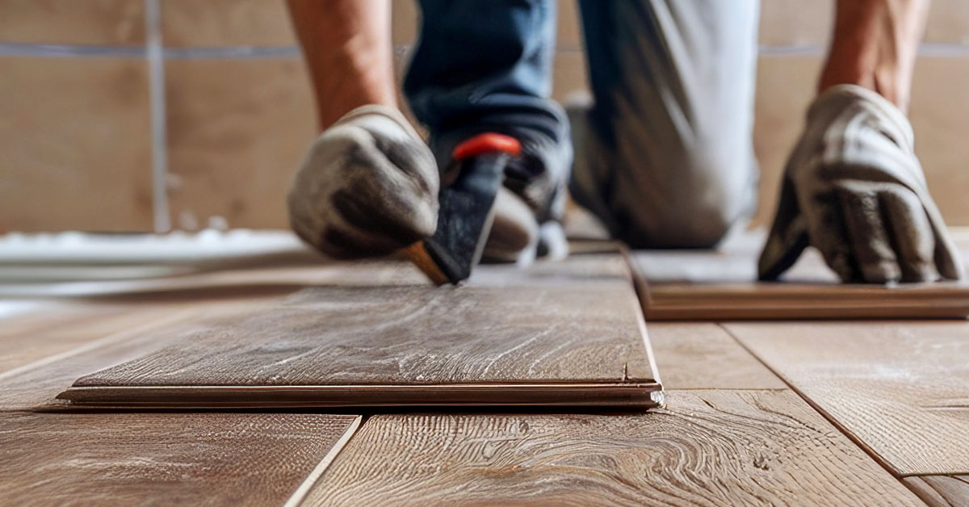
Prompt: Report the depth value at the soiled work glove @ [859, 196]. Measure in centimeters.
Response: Around 89.3 centimeters.

